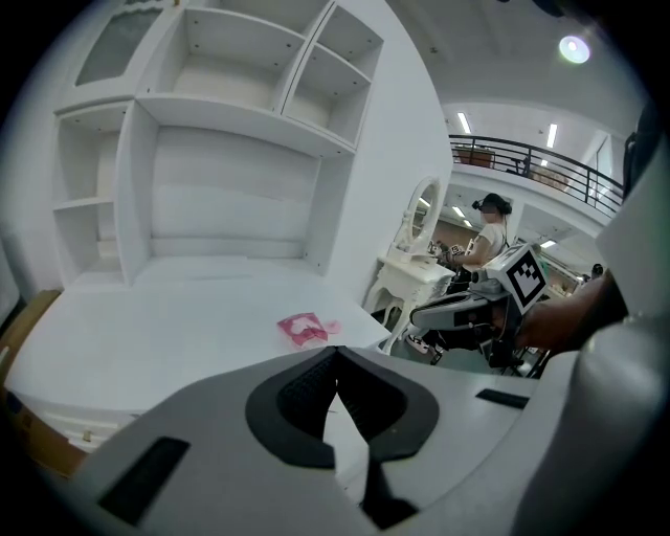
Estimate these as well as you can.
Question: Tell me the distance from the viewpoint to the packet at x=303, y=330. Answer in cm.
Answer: The depth is 31.9 centimetres.

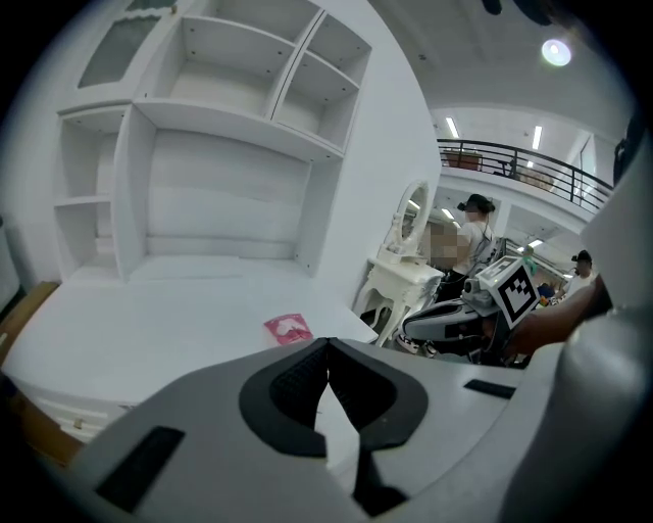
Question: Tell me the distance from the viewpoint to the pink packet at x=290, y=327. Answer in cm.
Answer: The depth is 32.0 centimetres.

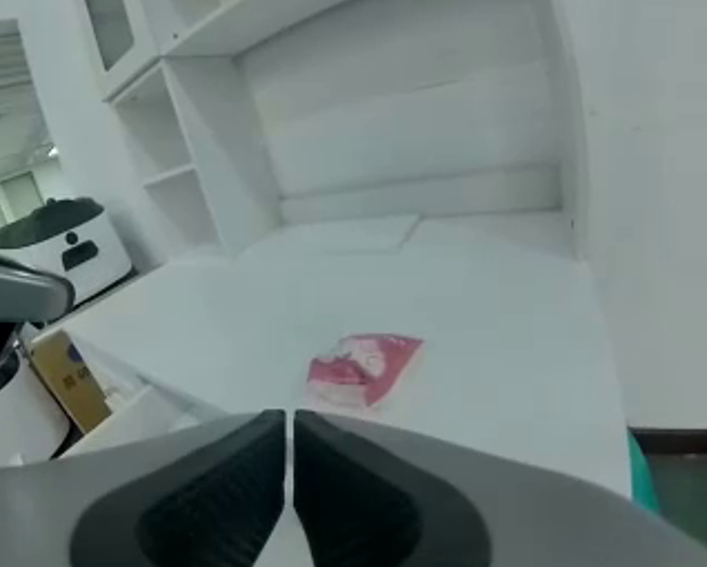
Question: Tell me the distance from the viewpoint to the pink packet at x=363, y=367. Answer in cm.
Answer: The depth is 32.0 centimetres.

